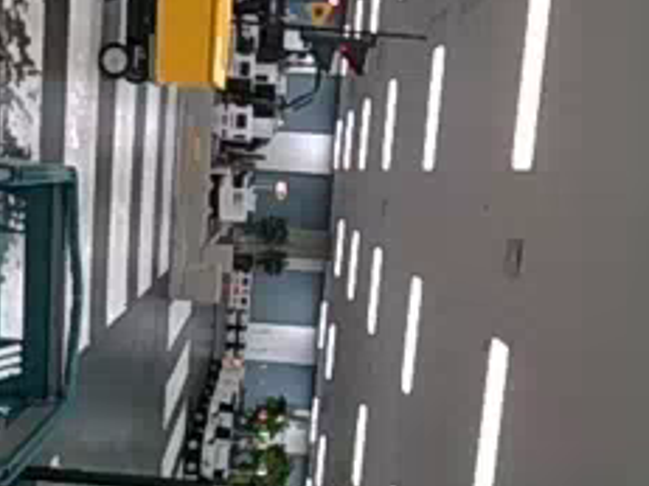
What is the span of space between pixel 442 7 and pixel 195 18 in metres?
3.708

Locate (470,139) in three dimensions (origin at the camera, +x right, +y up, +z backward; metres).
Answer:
(1.191, 0.871, -5.302)

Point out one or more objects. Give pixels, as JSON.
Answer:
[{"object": "crate", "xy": [68, 262]}]

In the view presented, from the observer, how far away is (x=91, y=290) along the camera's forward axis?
3.529 metres

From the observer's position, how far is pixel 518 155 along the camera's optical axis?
424.9cm

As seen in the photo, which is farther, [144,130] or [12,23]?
[144,130]

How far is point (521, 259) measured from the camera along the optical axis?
4164 mm

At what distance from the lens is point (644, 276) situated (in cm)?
288.2

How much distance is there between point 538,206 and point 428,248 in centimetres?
238.6

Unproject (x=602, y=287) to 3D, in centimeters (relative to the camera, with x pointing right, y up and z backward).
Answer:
(133.7, -21.8, -319.9)

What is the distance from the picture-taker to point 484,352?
183.16 inches

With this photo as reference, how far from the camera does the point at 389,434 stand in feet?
24.042

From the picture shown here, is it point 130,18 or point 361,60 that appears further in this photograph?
point 361,60

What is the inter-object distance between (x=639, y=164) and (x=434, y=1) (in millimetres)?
4378

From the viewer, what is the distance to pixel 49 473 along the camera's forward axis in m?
2.614

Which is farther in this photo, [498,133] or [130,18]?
[498,133]

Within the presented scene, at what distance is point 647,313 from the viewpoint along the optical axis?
283.4cm

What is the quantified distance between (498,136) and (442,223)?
1410 millimetres
